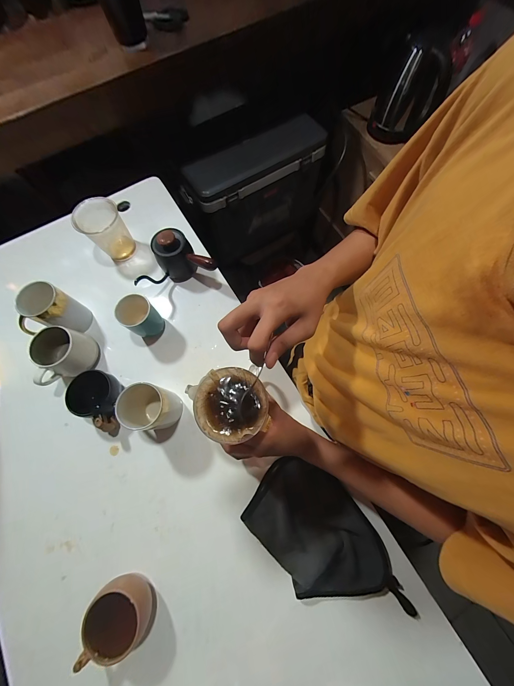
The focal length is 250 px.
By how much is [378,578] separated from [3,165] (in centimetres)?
110.7

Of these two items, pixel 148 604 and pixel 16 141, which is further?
pixel 16 141

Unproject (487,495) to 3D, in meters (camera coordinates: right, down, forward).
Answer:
(0.165, 0.109, 0.180)

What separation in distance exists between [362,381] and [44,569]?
1.872 feet

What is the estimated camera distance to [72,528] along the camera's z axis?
425 mm

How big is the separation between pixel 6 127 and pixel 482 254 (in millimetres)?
842

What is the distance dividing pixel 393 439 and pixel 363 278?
183 millimetres

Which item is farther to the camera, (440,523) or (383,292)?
(440,523)

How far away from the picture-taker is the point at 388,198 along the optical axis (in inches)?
12.67

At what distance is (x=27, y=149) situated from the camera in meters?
0.576

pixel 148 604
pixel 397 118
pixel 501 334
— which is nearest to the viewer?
pixel 501 334

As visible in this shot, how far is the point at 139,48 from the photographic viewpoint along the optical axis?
1.873 feet

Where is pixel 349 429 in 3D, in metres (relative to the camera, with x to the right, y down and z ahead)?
(0.121, 0.113, 0.326)

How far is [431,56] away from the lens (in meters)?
0.693

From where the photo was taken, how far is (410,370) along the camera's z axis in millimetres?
229

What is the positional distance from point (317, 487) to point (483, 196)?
1.402ft

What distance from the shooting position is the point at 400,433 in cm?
24.7

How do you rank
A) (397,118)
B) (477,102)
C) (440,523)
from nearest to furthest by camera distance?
1. (477,102)
2. (440,523)
3. (397,118)

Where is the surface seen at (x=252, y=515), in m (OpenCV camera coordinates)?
(-0.007, 0.286, 0.415)

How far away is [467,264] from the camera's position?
0.174 metres

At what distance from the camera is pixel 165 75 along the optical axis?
0.614 m

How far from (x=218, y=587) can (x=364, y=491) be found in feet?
0.948

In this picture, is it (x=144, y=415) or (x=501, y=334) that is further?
(x=144, y=415)
